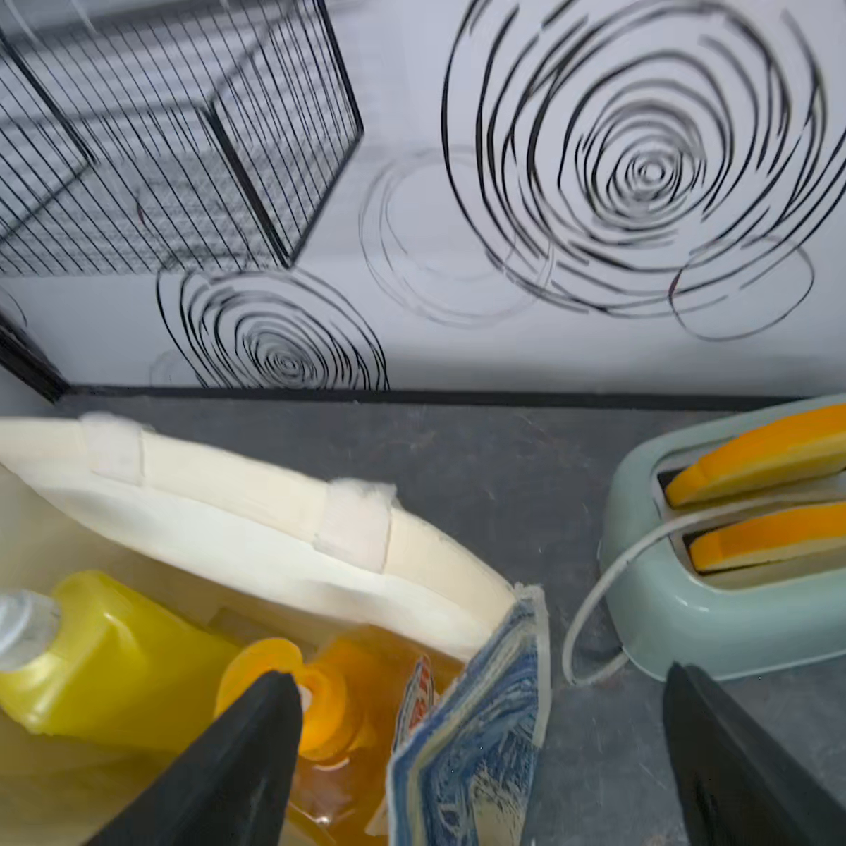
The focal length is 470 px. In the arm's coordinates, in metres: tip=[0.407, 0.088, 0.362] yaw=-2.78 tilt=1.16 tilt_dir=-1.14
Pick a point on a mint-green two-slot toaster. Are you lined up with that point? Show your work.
Mint-green two-slot toaster: pixel (806, 615)
Where the gripper would land if lowered straight down: (554, 804)
Offset right in the image: about 0.154 m
Offset up in the image: about 0.072 m
Image right, in the arm's axes = (cos(yaw), sin(yaw)) = (cos(-2.78), sin(-2.78)) = (-0.935, -0.354)
Image up, in the arm's axes = (-sin(yaw), cos(yaw)) = (0.354, -0.935)
Move = offset right * image right + offset up * image up = 0.154 * (-0.935, -0.354) + 0.072 * (0.354, -0.935) = (-0.119, -0.122) m
Target = tip + move = (0.407, 0.088) + (-0.119, -0.122) = (0.288, -0.034) m
Length of the move = sqrt((-0.119)^2 + (-0.122)^2) = 0.170 m
Lined up (within 0.02 m)? 0.170 >= 0.02, so no
